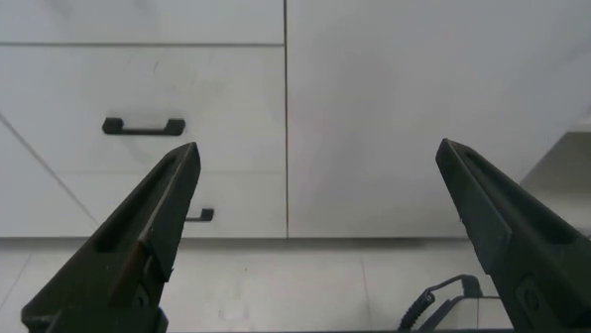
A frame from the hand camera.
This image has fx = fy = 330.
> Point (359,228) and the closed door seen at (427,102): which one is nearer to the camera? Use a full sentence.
Between point (359,228) and the closed door seen at (427,102), the lens is nearest to the closed door seen at (427,102).
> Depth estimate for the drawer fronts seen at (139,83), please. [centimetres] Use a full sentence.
The drawer fronts seen at (139,83) is at a depth of 38 centimetres.
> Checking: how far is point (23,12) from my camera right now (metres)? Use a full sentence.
From where the picture was taken, point (23,12) is about 0.31 metres away.
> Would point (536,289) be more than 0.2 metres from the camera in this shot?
Nope
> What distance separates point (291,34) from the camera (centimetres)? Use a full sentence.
The range from the camera to point (291,34) is 34 centimetres.
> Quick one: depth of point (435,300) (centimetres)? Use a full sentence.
The estimated depth of point (435,300) from the camera is 72 centimetres.
